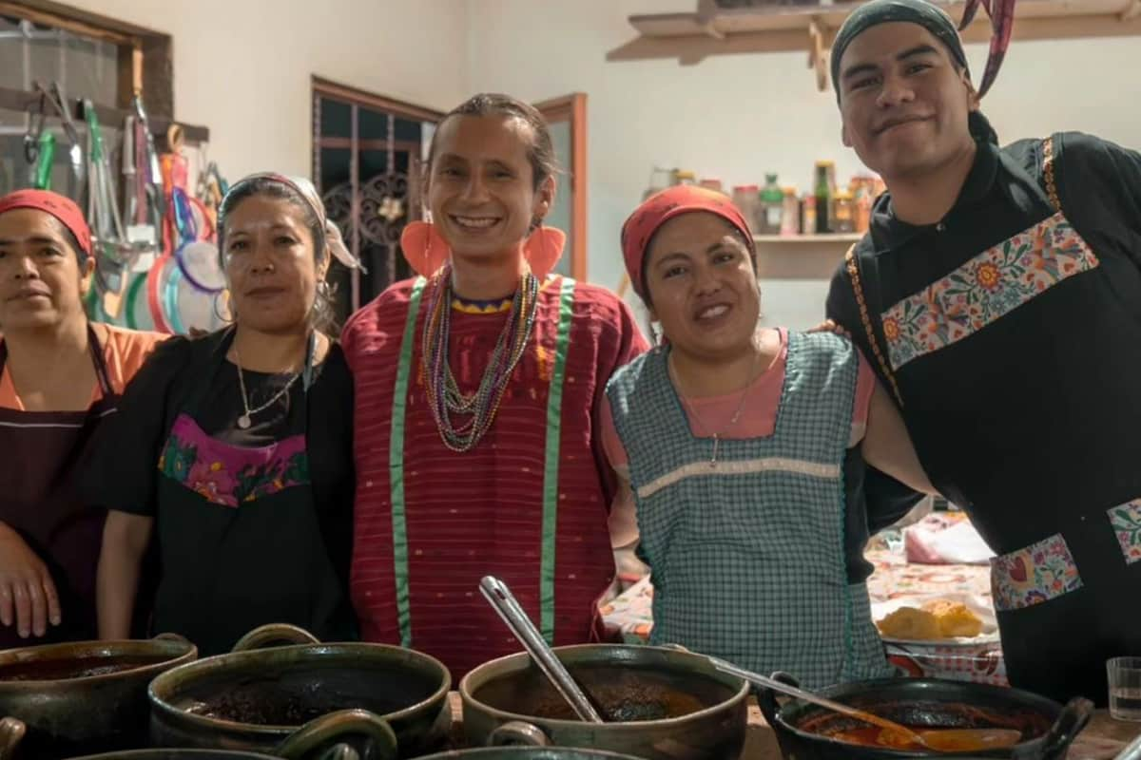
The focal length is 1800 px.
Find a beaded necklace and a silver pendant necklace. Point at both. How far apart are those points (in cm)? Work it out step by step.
Beaded necklace: at (492, 374), depth ≈ 311.8 cm
Silver pendant necklace: at (734, 413), depth ≈ 289.4 cm
Gap in the image plane ≈ 40.4 cm
Depth gap = 311.8 - 289.4 = 22.4 cm
Distance = √(gap in the image plane² + depth gap²) = √(40.4² + 22.4²) = 46.2 cm
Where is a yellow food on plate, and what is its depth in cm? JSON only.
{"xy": [931, 622], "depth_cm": 371.6}
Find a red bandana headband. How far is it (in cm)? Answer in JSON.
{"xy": [667, 212], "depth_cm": 292.1}
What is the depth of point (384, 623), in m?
3.049
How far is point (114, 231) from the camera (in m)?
4.796
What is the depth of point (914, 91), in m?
2.893
